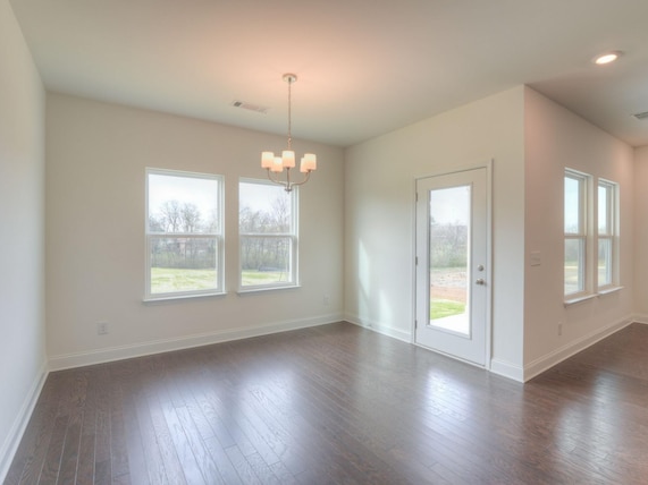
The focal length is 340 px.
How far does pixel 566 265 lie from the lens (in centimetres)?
404

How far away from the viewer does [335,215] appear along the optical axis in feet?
18.3

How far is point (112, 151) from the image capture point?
12.6ft

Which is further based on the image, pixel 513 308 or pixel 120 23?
pixel 513 308

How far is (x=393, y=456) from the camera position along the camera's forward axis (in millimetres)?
2150

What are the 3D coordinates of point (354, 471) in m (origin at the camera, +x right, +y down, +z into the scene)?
(0.18, 1.35, 2.01)

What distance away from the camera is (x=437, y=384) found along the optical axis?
3205mm

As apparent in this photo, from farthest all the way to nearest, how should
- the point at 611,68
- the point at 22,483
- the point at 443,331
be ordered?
1. the point at 443,331
2. the point at 611,68
3. the point at 22,483

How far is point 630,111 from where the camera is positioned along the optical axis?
3.85 metres

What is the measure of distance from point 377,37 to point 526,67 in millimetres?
1406

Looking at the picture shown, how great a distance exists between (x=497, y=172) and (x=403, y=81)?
1.34 metres

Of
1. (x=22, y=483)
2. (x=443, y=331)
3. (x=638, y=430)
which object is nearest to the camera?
(x=22, y=483)

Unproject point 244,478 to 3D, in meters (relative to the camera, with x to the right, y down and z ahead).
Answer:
(-0.45, 1.35, 1.97)

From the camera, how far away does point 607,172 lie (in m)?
4.65

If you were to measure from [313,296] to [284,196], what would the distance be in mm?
1607

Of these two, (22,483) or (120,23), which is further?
(120,23)

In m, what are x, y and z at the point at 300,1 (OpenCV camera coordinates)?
(-0.15, -1.50, 2.13)

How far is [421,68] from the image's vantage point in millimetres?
2958

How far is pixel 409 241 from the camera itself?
450 centimetres

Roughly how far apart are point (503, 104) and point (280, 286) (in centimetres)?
357

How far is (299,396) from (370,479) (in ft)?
3.82

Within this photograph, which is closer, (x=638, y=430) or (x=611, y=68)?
(x=638, y=430)

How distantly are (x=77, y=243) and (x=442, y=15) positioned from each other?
13.0ft
